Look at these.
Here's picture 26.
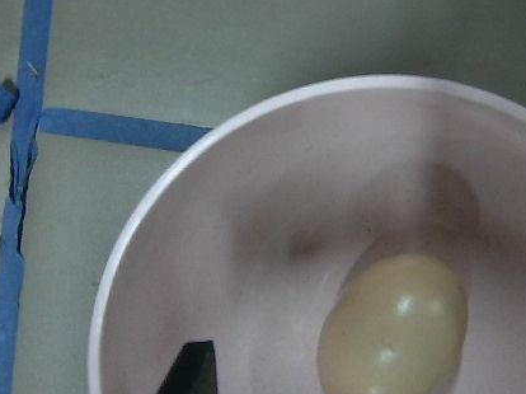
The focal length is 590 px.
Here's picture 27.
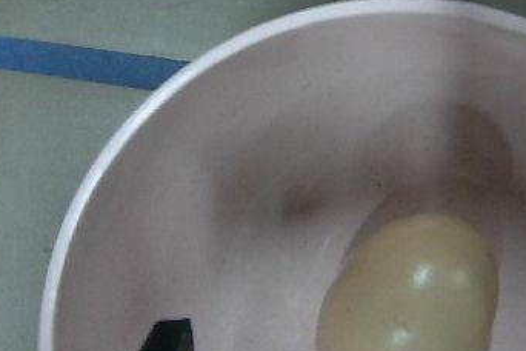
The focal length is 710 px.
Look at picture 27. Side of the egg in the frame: right.
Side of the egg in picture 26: right.
